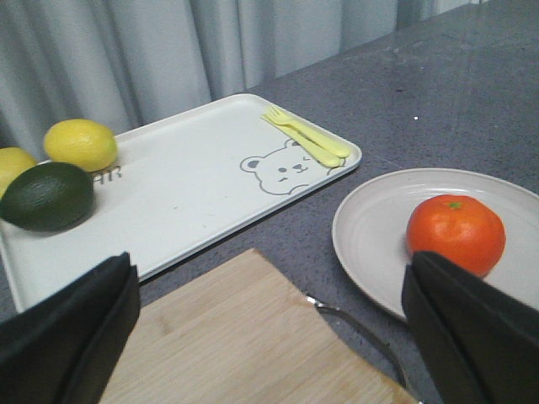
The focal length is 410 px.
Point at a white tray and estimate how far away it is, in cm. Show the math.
Pixel: (195, 176)
Opposite edges: (6, 273), (278, 129)
Size in the image = sqrt((278 - 6)**2 + (273 - 129)**2) = 308 px
Real size ~ 34.5 cm
Distance from the camera = focal length * real size / size in the image = 410 * 34.5 / 308 = 45.9 cm
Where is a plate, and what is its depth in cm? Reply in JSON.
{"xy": [371, 218], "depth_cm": 40.2}
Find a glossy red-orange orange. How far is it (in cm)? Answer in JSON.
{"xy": [456, 226], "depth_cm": 31.6}
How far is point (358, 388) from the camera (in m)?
0.26
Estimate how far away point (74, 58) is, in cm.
52.6
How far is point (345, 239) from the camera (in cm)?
36.9
